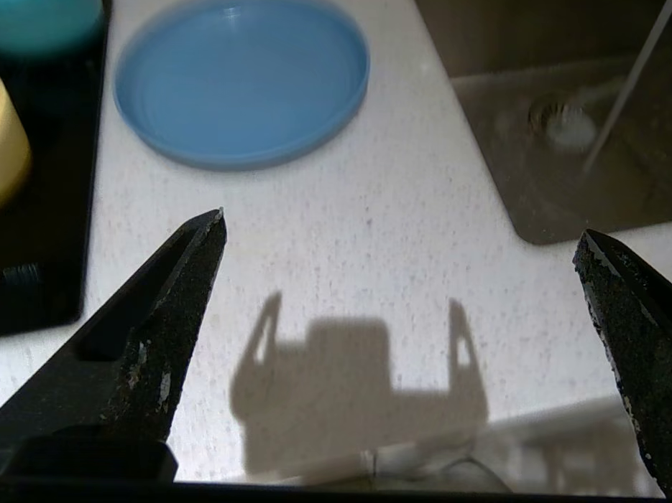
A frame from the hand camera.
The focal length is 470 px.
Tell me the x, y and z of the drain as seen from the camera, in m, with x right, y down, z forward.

(0.300, -0.186, 0.688)

